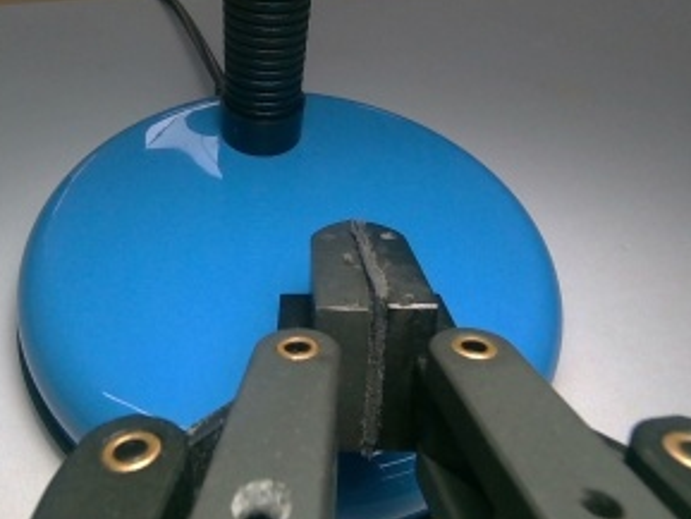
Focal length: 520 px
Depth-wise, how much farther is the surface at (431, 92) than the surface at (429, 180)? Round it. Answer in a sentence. The difference in camera distance, the surface at (431, 92) minus the surface at (429, 180), is 9 centimetres.
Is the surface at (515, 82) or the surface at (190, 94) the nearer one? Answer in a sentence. Of the surface at (515, 82) and the surface at (190, 94), the shallower in depth is the surface at (190, 94).
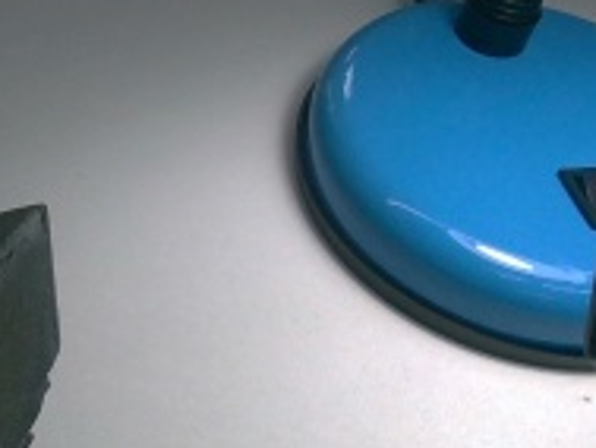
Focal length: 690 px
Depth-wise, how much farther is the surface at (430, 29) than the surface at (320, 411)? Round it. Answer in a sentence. The difference in camera distance, the surface at (430, 29) minus the surface at (320, 411), is 7 centimetres.
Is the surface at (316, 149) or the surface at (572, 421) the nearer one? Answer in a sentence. Of the surface at (316, 149) and the surface at (572, 421), the shallower in depth is the surface at (572, 421).
